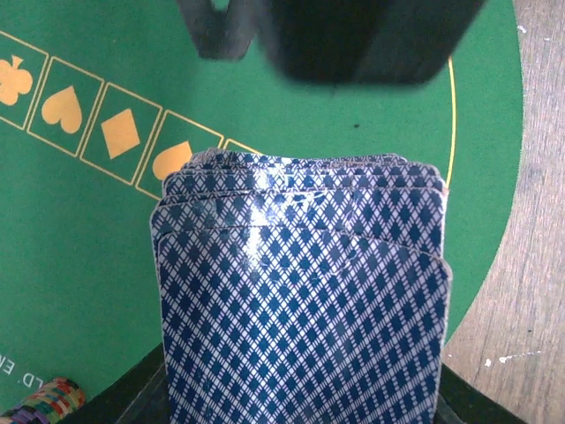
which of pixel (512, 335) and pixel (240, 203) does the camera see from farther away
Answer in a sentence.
Pixel (512, 335) is the farther one.
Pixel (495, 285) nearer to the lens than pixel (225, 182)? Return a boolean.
false
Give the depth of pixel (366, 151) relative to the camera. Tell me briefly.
Roughly 20.3 centimetres.
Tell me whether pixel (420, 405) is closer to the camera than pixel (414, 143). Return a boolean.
true
